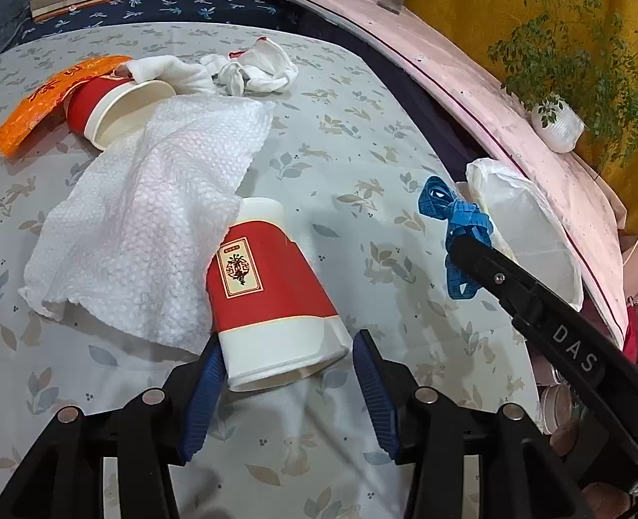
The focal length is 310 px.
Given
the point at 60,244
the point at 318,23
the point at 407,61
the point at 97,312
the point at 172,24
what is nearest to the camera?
the point at 97,312

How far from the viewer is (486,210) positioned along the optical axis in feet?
0.979

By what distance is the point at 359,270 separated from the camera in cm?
21.1

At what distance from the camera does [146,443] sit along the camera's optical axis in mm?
54

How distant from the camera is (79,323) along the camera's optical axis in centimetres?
12.6

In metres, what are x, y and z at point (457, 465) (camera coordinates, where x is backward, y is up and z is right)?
(-0.051, -0.045, 0.032)

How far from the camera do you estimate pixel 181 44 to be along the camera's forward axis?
30.1cm

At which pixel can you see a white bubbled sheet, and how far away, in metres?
[152, 227], 0.118 metres

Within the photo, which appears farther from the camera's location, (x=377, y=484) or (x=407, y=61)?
(x=407, y=61)

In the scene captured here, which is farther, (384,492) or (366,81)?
(366,81)

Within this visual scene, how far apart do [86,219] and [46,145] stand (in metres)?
0.113

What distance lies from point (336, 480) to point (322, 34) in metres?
0.920

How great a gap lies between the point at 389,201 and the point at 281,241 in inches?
5.99

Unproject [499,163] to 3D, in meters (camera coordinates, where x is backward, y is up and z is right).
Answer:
(-0.390, 0.141, 0.275)

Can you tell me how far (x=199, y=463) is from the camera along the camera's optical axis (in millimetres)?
117

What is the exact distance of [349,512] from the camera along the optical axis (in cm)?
12.8

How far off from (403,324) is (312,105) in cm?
23.9

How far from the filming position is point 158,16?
0.411 meters
